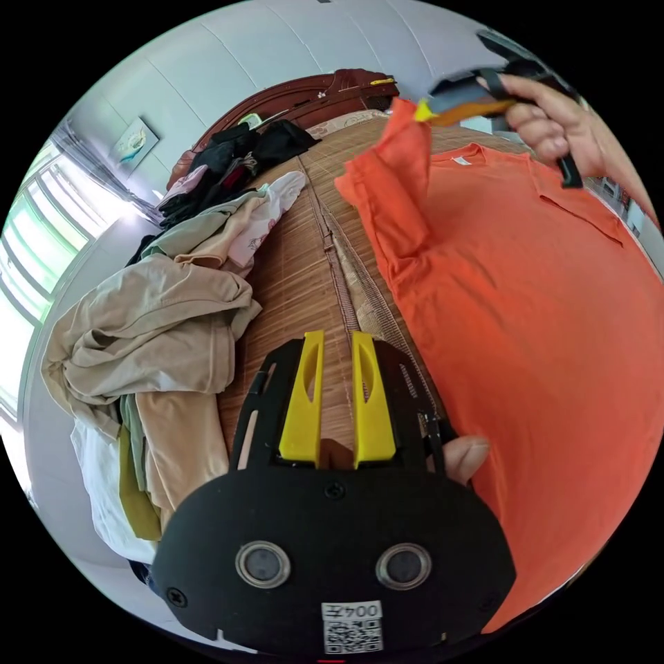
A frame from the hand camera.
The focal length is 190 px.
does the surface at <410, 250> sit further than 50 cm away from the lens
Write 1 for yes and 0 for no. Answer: 0
